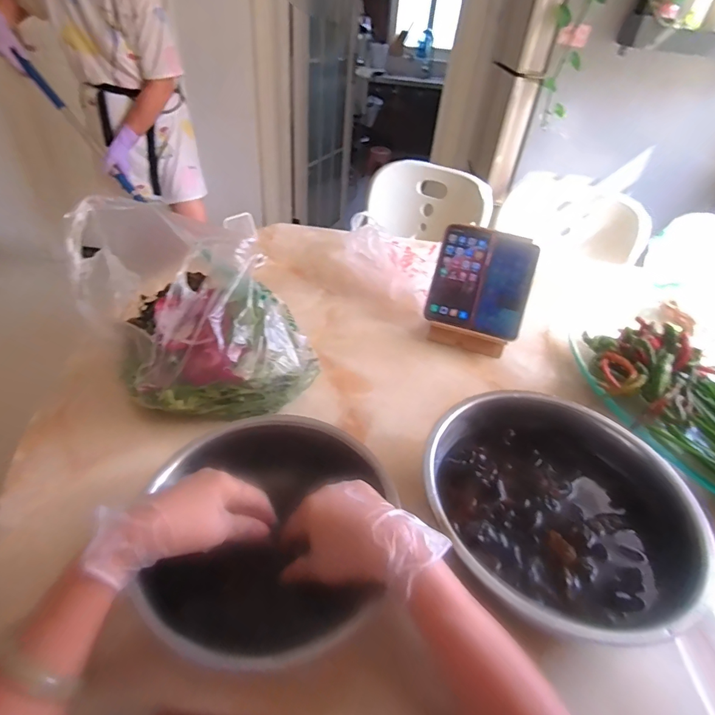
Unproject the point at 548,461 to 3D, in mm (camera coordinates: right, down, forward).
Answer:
(220, 120, 486)

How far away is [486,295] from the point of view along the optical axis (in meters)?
0.697

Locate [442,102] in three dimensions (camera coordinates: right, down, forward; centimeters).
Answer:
(38.1, -114.5, 189.4)

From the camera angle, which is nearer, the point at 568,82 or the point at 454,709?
the point at 454,709

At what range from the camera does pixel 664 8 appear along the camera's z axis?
3.200 ft

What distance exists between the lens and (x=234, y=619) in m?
0.351

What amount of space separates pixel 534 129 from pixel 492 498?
3.894ft

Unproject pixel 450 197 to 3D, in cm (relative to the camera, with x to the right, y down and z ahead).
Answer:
(28.6, -49.1, 129.4)

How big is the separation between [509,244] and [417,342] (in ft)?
0.715

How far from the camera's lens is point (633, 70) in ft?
3.612

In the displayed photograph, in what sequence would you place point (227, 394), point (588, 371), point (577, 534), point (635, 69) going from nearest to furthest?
point (577, 534)
point (227, 394)
point (588, 371)
point (635, 69)

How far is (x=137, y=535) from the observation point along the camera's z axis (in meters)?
0.301

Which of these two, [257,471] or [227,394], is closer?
[257,471]

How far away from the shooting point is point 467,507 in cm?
43.7

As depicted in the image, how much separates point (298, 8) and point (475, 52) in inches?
30.94

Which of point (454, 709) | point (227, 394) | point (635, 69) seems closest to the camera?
point (454, 709)

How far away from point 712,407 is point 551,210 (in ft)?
3.139

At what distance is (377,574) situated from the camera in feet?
1.001

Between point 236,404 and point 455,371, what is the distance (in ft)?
1.102

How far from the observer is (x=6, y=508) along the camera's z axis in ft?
1.417

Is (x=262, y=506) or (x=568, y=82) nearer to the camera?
(x=262, y=506)

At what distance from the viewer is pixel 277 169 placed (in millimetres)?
2093

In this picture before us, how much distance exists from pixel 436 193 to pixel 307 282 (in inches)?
27.04
